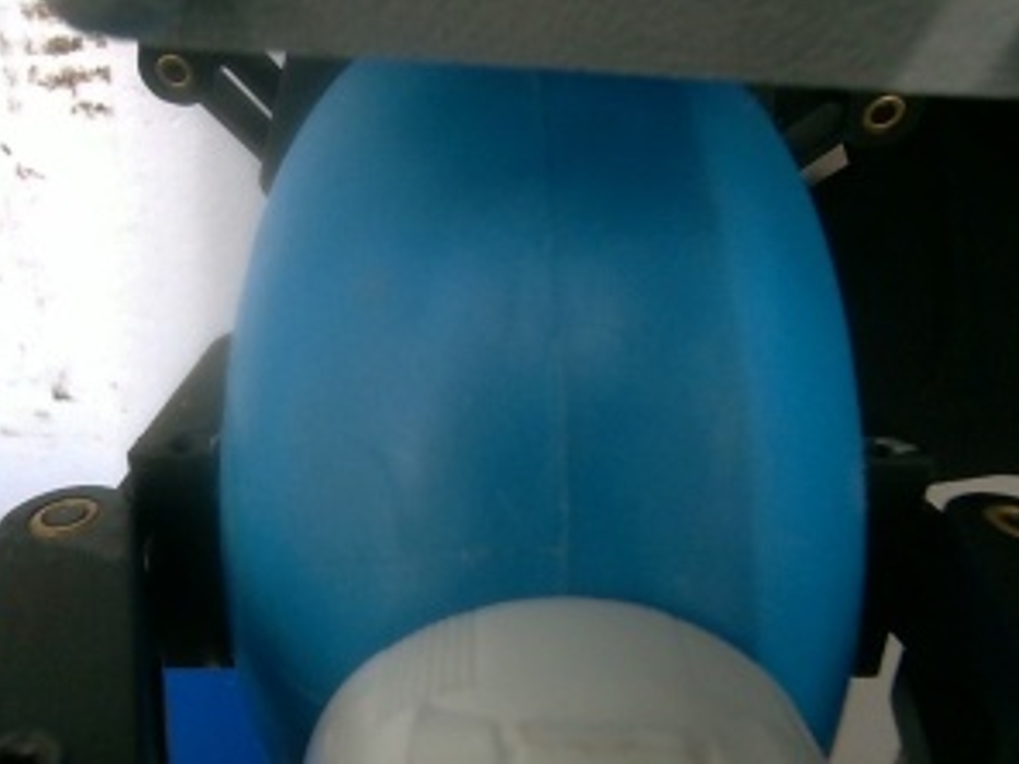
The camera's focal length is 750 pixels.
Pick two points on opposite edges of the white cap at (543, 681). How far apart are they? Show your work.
Actual size ≈ 3.4 cm
Edges: (345, 681), (772, 681)
Apparent size = 772 − 345 = 427 px
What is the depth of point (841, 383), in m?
0.069
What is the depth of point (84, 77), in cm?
26.2
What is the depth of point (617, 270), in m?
0.064
